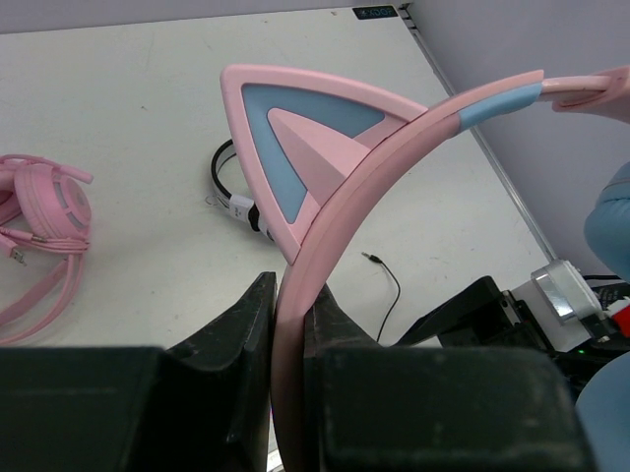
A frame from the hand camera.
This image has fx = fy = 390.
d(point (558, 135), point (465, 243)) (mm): 270
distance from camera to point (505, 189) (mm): 760
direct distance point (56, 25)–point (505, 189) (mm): 834
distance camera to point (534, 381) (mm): 33
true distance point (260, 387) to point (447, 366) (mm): 68
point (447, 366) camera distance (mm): 34
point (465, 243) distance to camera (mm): 679
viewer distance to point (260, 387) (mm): 93
